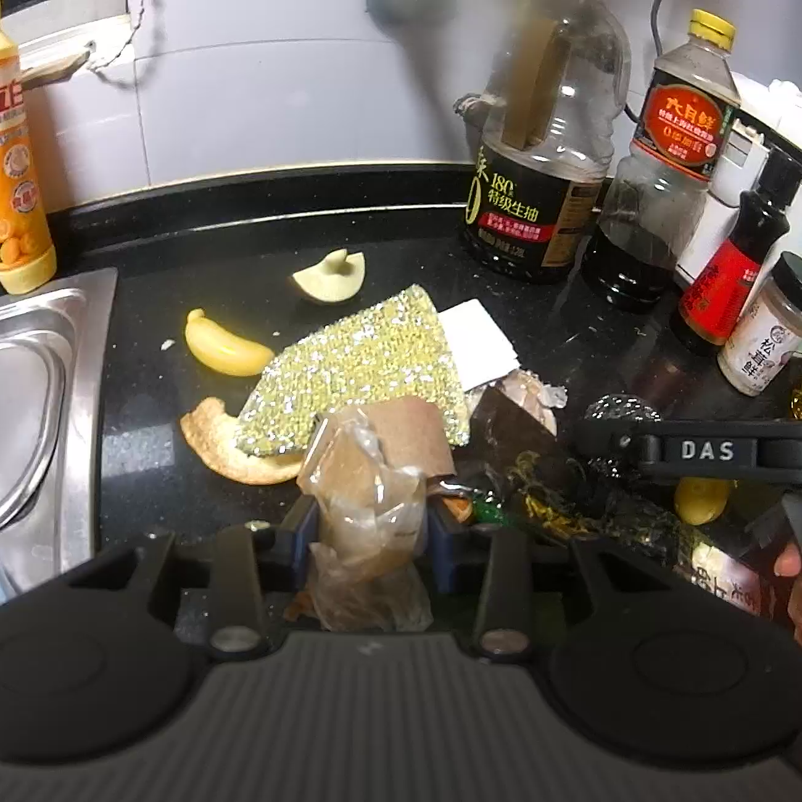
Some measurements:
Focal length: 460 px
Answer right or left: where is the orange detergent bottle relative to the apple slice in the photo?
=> left
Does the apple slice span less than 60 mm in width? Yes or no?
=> yes
